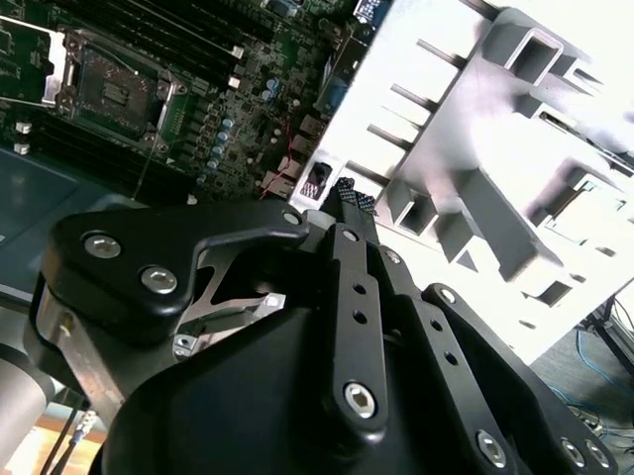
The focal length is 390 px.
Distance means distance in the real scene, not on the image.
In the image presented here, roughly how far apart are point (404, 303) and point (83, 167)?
35.5cm

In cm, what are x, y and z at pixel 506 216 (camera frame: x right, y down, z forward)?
(14.4, -1.5, 29.4)

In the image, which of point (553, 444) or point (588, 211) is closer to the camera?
point (553, 444)

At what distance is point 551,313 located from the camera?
0.46 metres

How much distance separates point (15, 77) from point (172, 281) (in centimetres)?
35.4

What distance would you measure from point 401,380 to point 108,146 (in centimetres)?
34.7

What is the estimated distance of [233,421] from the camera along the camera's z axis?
0.06 m

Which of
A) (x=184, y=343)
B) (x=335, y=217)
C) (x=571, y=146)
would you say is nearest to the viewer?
(x=335, y=217)

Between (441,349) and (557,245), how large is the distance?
0.39 metres

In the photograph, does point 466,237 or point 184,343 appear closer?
point 184,343

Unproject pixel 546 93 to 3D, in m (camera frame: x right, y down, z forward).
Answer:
(0.191, -0.118, 0.321)

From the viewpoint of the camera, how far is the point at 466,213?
383mm

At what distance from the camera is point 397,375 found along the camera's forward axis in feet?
0.27

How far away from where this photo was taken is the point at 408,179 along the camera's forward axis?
36.9 cm

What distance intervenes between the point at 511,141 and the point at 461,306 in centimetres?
28.6

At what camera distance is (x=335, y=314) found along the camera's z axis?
0.265 feet

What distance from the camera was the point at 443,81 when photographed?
1.066 ft

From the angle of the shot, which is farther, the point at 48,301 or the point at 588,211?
the point at 588,211

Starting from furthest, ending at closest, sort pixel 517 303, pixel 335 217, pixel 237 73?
pixel 517 303 → pixel 237 73 → pixel 335 217

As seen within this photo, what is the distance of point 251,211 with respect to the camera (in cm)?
10.8

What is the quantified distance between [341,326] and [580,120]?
1.169ft

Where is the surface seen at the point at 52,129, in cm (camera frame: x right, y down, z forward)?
(-22.7, -9.2, 33.5)

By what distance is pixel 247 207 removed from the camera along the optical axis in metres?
0.11
